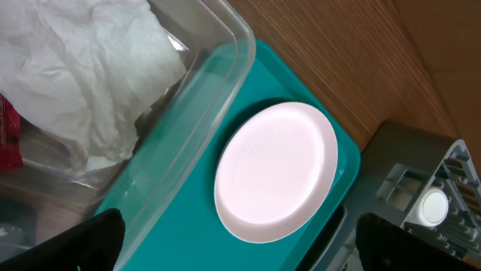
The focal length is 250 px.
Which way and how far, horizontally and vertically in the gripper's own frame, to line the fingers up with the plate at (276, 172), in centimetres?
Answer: 4.6 cm to the right and 11.3 cm down
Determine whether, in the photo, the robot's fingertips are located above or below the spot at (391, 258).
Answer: above
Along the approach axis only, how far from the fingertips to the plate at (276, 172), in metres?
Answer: 0.197 m
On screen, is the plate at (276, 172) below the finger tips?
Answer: no
